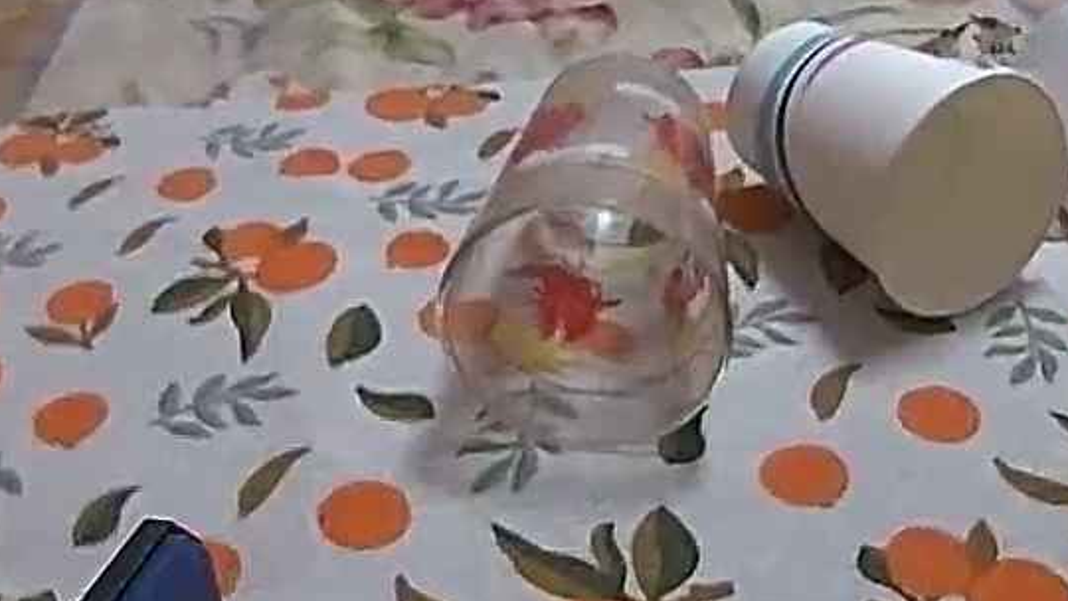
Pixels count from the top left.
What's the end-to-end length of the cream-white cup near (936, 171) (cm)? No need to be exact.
10
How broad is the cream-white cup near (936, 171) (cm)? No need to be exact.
6
